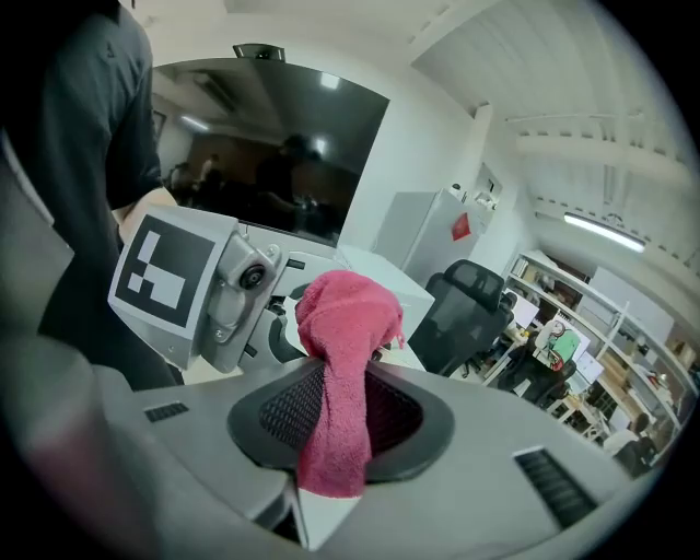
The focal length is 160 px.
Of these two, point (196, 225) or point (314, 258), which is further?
point (314, 258)

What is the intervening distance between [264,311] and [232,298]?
0.082 feet

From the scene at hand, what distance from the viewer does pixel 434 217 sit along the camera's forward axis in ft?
2.845

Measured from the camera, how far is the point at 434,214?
860 mm

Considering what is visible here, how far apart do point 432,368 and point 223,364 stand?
102.2cm

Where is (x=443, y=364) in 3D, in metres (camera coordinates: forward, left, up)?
(0.759, -0.532, -0.474)

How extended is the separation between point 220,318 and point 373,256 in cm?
75.7

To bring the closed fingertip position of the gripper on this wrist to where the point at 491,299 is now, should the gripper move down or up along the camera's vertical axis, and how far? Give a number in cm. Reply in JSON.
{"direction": "down", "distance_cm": 5.5}

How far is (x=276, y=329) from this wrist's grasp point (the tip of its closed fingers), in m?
0.047

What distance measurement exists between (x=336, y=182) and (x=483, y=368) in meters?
2.980

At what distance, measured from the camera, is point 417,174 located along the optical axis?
4.082 ft

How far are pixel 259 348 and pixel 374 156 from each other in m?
1.476

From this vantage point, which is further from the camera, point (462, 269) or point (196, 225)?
point (462, 269)

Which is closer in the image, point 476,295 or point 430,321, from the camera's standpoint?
point 476,295

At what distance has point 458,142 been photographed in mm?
1152

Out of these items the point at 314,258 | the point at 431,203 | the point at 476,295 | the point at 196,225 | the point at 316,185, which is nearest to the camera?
the point at 196,225

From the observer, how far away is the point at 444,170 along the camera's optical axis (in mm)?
1256

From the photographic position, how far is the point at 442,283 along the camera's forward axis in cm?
92.5

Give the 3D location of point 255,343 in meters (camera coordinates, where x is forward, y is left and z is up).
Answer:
(0.104, 0.064, -0.047)

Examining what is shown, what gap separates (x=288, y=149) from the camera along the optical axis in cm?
52.3

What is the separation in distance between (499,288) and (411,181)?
3.633 ft

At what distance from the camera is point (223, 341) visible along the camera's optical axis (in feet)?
0.306

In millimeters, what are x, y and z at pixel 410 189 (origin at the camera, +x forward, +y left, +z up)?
(1296, -572, 774)

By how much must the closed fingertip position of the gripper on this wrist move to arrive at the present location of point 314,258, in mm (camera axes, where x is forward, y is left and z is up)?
(20, 17, 68)

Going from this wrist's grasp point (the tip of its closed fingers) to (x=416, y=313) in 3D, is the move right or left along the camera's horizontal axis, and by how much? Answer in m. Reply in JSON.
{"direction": "right", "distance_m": 0.255}

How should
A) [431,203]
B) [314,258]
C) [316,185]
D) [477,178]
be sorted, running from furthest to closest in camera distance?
[477,178] > [431,203] > [316,185] > [314,258]

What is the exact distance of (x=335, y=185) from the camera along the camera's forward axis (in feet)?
2.040
